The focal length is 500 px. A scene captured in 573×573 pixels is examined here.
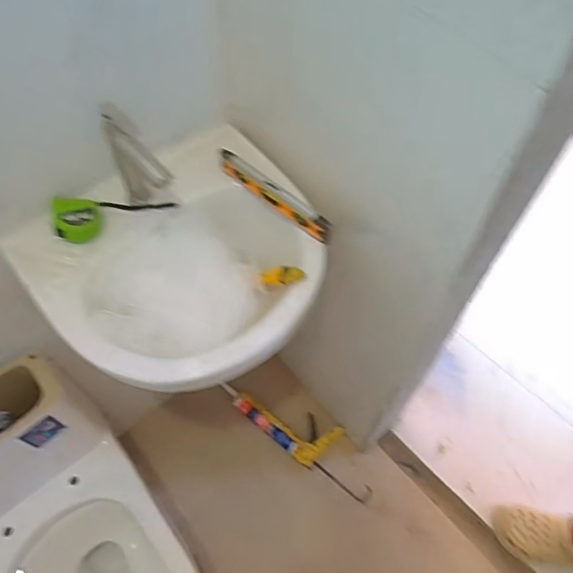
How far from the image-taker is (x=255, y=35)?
717mm

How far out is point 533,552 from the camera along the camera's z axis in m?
1.202

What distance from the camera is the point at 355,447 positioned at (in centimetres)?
136.2

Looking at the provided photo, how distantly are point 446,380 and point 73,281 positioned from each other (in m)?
1.087

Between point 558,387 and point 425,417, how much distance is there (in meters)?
0.414

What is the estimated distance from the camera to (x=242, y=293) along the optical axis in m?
0.708

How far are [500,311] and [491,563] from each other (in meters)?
0.717

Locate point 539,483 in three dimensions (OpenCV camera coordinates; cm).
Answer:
(65.2, 50.9, 129.1)

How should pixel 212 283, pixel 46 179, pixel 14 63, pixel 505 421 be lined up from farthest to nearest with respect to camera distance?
pixel 505 421 > pixel 46 179 > pixel 14 63 > pixel 212 283

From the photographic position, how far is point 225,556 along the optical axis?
1.188 m

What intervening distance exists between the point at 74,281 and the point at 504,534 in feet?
3.836

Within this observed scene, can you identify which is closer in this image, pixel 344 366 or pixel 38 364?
pixel 38 364

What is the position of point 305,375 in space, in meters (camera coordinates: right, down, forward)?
(0.053, 0.247, 1.377)

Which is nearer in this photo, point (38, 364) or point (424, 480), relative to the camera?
point (38, 364)

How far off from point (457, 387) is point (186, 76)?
1.101 m

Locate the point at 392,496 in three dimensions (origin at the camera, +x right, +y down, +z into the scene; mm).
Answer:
(272, 542, 1286)

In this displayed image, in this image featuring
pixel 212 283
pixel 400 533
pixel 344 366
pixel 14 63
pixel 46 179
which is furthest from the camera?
pixel 400 533

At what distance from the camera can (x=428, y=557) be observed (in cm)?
122.3

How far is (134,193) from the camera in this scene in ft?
2.398

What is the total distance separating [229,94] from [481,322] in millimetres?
1126

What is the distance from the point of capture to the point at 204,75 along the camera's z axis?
0.722 metres

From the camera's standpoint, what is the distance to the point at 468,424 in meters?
1.373

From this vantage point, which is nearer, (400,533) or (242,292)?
(242,292)
